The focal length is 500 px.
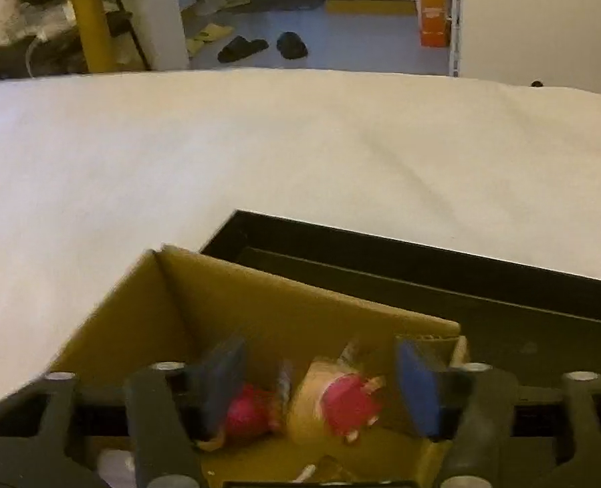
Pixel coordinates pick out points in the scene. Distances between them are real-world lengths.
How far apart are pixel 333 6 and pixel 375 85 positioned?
2.305 meters

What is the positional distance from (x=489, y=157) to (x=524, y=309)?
0.681 feet

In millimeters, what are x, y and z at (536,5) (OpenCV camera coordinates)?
(704, -711, 1246)

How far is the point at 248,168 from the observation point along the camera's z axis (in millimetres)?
484

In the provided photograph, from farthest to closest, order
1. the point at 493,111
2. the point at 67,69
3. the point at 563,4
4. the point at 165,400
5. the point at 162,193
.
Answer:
the point at 67,69
the point at 563,4
the point at 493,111
the point at 162,193
the point at 165,400

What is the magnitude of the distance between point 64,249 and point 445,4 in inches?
77.23

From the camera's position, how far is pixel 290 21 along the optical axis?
2503 mm

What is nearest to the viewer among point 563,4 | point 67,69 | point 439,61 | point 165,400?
point 165,400

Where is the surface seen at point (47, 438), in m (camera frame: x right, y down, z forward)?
(-0.039, 0.030, 0.065)

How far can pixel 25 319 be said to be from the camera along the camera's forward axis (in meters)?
0.345

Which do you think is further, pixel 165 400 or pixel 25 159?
pixel 25 159

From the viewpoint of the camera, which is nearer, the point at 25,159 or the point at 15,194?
the point at 15,194

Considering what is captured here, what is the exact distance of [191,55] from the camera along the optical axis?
7.097 ft

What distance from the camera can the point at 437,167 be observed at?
450 mm

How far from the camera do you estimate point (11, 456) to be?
58 mm

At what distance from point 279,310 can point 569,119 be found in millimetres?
459

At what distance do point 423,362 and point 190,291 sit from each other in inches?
6.19

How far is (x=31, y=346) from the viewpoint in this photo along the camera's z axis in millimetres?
323

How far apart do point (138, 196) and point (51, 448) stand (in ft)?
1.405

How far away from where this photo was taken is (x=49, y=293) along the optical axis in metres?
0.367

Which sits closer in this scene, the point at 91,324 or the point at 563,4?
the point at 91,324

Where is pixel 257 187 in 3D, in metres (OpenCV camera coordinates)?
(-0.039, -0.052, 0.453)

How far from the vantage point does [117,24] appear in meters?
1.502
